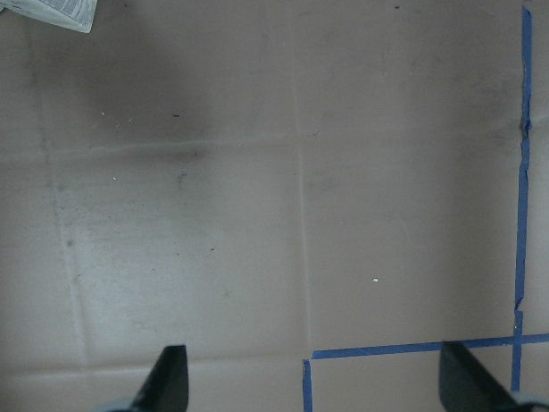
- What distance is pixel (161,87) from the camera at?
- 41.5 cm
- What's the depth to pixel (53,308)?
- 45.6 cm
- Tell me the distance between the camera and pixel (464,20).
- 40.3 cm
- Range to pixel (121,289)?
- 45.1 cm
- Depth estimate for pixel (270,274), please.
- 44.8 cm
- how far apart pixel (161,87) and pixel (386,297)
- 32.2 cm
